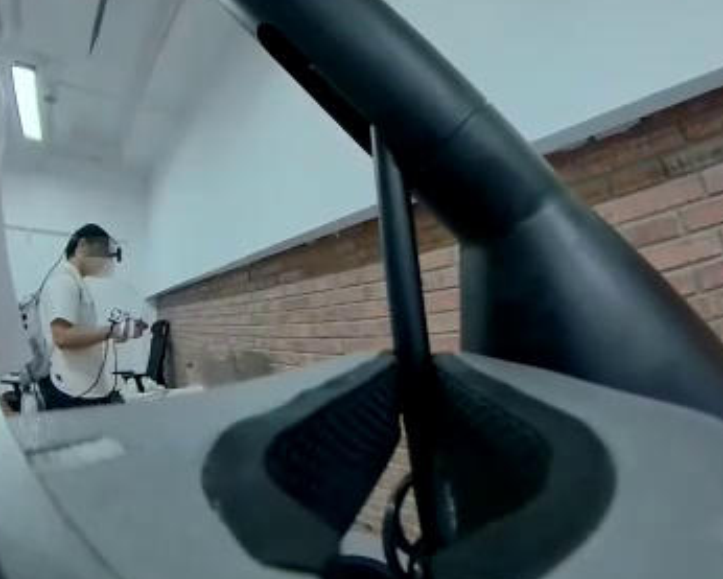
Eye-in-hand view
The camera's distance to the stem located at <400, 295> comes out to 0.11 metres.
In terms of distance to the camera, between pixel <439, 9> and pixel <458, 95> the larger belongs to pixel <439, 9>.
Pixel <203, 19> is at a depth of 1.53 metres.
Measured from the camera, pixel <314, 7> is 0.09 metres away.
Pixel <262, 118> and pixel <458, 95> are 1.50 metres apart.
The distance separating the stem located at <400, 295> and pixel <203, 19> is roughly 2.50 metres.
